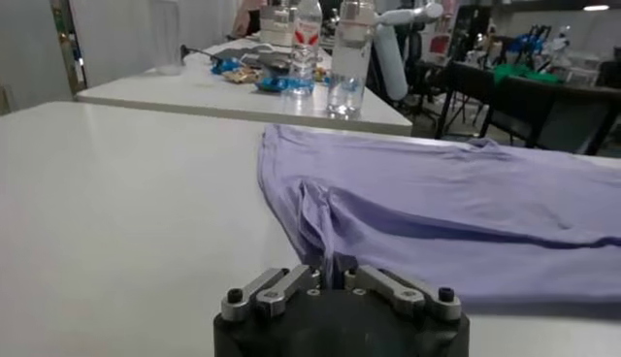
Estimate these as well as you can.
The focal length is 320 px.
lens-to-purple fabric at (455, 210) distance ... 31.6 cm
depth to the spot at pixel (51, 275) ... 19.0 cm
the spot at pixel (578, 14) distance from lens ... 653.5 cm
more remote of the spot at pixel (218, 176) and the spot at pixel (72, 300) ... the spot at pixel (218, 176)
